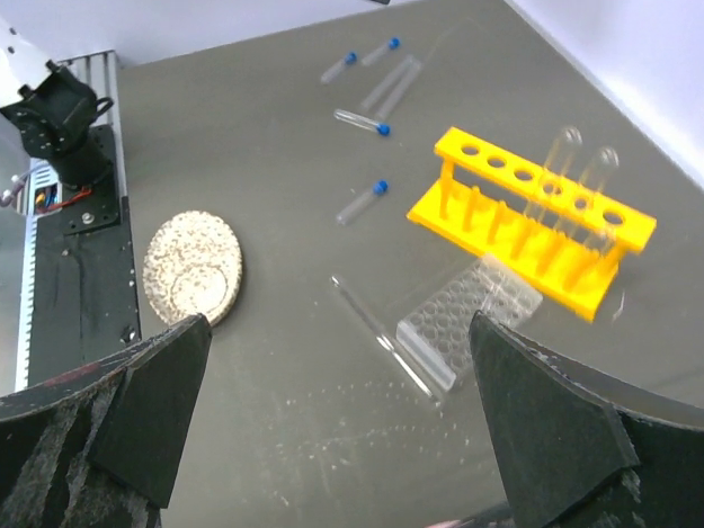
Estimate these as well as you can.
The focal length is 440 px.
Operator: Checking: how far is point x=381, y=107 from my camera right now? Measure in cm. Round it. Tell me briefly.
Robot: It's roughly 67 cm from the lens.
Operator: I'm wondering how far point x=206, y=343 is from point x=161, y=276. Measure in cm. Round it. Tell me briefly.
Robot: That's roughly 40 cm.
Operator: What's the camera depth reading for point x=524, y=133? Measure in cm. Round it. Tell me briefly.
Robot: Roughly 63 cm.
Operator: What's the camera depth reading for point x=206, y=343? Measure in cm. Round it. Tell me briefly.
Robot: Around 15 cm.
